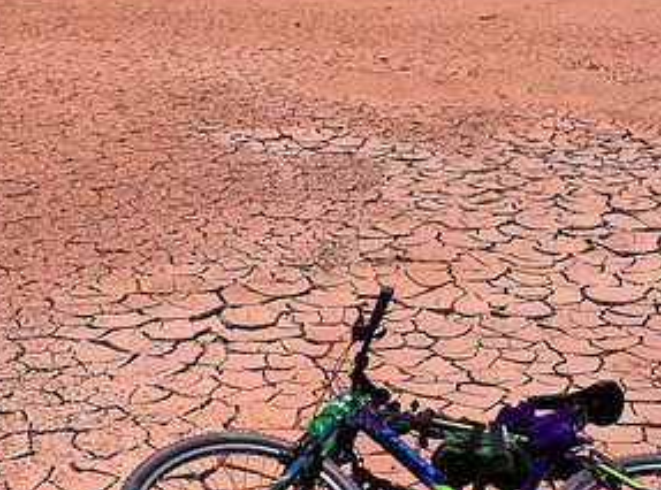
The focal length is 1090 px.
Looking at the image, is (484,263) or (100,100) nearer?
(484,263)

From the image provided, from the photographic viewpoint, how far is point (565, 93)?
9.11m

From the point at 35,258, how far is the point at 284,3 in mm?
8579

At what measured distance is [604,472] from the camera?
3.15m

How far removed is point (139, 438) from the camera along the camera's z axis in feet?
13.5

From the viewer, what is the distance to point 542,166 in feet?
23.7

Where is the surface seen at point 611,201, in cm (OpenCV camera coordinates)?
(170, -27, 655)

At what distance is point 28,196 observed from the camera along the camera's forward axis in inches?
267

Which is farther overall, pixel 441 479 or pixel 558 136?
pixel 558 136

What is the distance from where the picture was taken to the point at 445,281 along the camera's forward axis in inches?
216

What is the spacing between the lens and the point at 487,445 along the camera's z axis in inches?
124

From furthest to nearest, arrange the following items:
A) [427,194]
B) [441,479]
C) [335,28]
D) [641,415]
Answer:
[335,28], [427,194], [641,415], [441,479]

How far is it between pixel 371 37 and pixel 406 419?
28.5 feet

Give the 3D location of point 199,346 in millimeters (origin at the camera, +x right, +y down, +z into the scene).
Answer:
(-579, 449, 4849)

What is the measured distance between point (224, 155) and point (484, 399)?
3645 mm

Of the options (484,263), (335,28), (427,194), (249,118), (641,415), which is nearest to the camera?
(641,415)

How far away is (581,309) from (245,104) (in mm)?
4328

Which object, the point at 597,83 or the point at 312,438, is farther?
the point at 597,83

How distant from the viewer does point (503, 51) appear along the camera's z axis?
35.4 feet

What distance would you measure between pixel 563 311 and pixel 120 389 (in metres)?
2.08

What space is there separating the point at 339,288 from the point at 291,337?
0.58 metres

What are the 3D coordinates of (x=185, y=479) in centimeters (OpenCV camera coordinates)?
(-50, 81, 377)

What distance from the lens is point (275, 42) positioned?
36.8 ft
